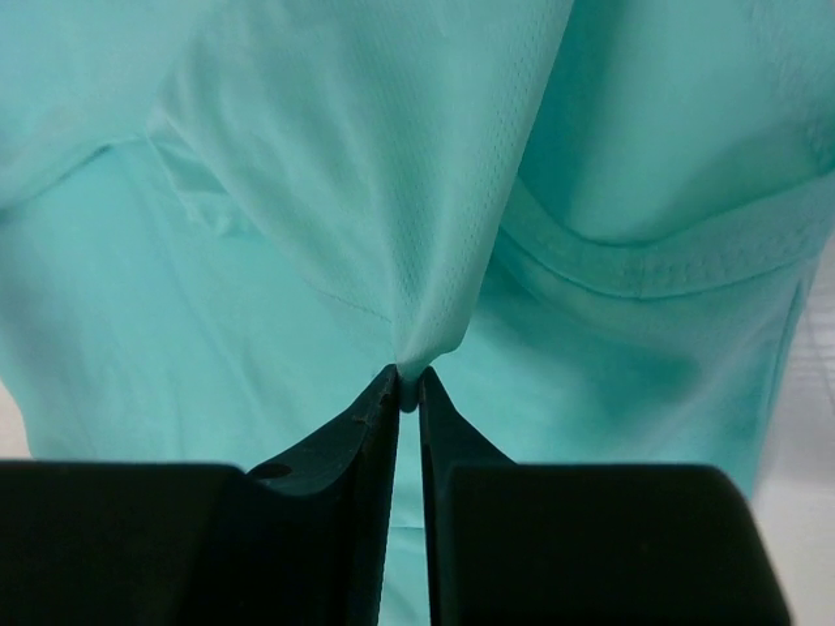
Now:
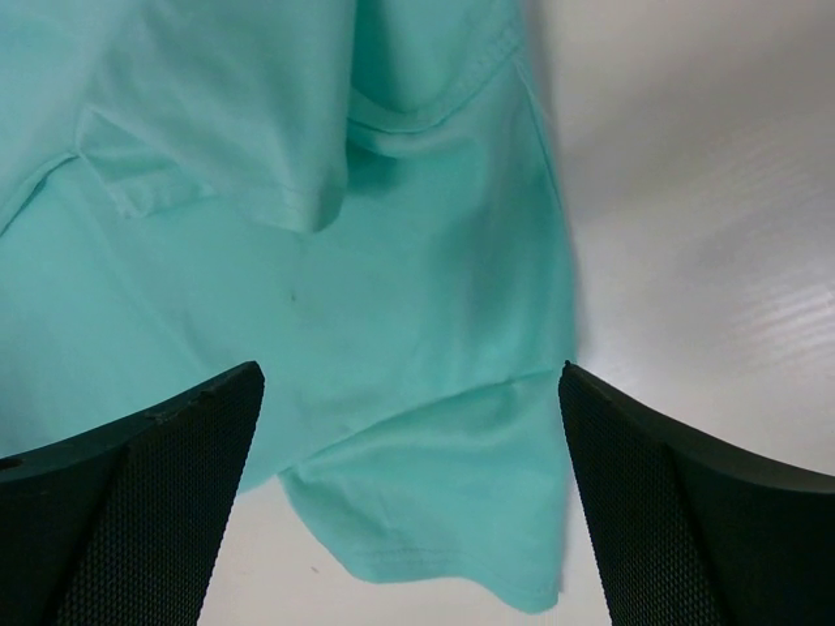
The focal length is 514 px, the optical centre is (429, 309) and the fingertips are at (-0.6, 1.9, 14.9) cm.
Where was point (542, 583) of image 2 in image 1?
out of view
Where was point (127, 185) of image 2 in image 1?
[201, 200]
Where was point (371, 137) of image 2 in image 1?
[526, 267]
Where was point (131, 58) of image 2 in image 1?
[220, 72]
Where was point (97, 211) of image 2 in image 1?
[164, 203]
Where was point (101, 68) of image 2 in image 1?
[183, 64]
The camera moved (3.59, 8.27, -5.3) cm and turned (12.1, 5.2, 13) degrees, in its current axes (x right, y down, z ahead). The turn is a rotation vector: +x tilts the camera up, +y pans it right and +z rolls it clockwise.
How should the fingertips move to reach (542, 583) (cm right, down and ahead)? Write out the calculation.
Same point in image 1: out of view, so can't triangulate
Depth by eye ≈ 25.6 cm
Right of the camera ≈ 5.7 cm
Down from the camera ≈ 13.8 cm
Offset = (right, down, depth) − fingertips = (5.7, 13.8, 25.6) − (-0.6, 1.9, 14.9) = (6.3, 11.9, 10.7) cm
Is that point where the fingertips would close? no
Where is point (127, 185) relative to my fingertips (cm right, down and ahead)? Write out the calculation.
Same point in image 1: (201, 200)
Lens distortion: small
Corrected for the turn = (201, 200) rotated by (-12.1, -5.2, -13) degrees = (139, 368)
Shift in y = 368 − 185 = 183 px
Pixels from centre = 368 − 309 = 59 px
Depth = (focal length × move down − pixels from centre × move ahead) / shift = (514 × 8.27 − 59 × (-5.3)) / 183 = (4250.78 − (-312.7)) / 183 = 4563.48 / 183 = 24.9 cm
Right of the camera ≈ -14.8 cm
Down from the camera ≈ -6.1 cm
Offset = (right, down, depth) − fingertips = (-14.8, -6.1, 24.9) − (-0.6, 1.9, 14.9) = (-14.2, -8.0, 10.0) cm
Is that point where the fingertips would close? no
